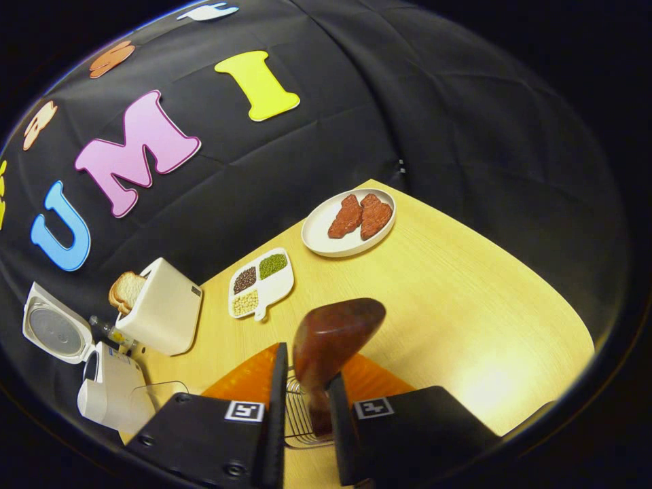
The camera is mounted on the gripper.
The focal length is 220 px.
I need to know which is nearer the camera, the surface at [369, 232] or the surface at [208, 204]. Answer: surface at [369, 232]
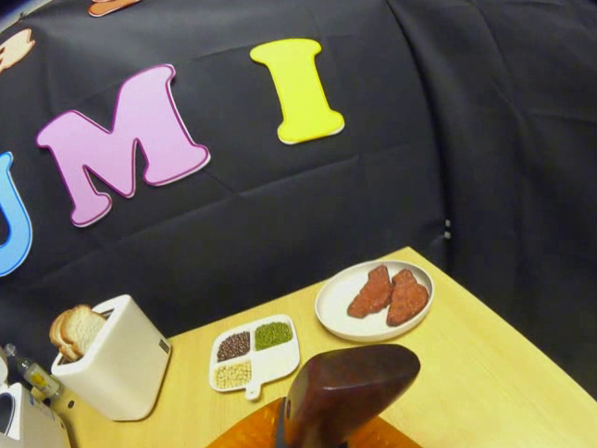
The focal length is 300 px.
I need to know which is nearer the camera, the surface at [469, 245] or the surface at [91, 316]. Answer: surface at [91, 316]
